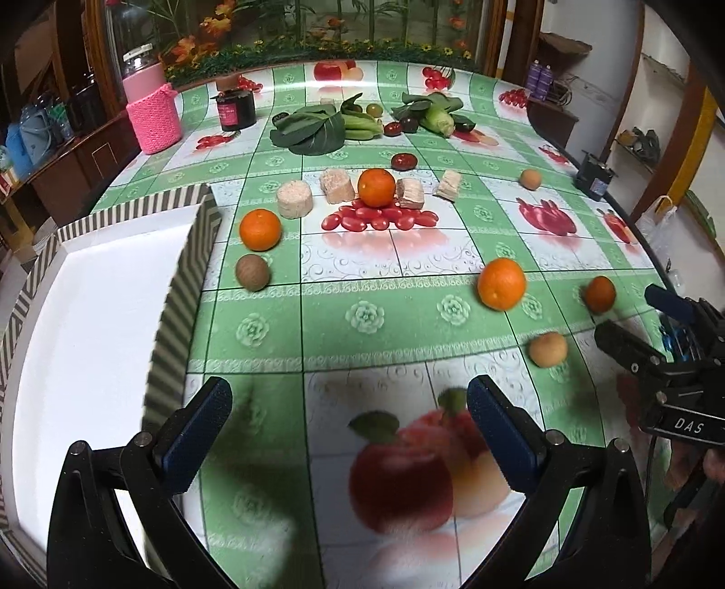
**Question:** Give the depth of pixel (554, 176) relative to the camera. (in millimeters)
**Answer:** 309

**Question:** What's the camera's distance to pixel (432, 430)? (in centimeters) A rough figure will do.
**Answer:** 13

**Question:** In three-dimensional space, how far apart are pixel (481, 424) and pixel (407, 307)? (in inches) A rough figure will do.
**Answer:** 4

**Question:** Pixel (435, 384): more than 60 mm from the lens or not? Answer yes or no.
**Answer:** yes

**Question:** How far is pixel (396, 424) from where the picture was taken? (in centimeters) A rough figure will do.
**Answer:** 13

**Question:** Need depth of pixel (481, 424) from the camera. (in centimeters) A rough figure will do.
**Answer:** 9

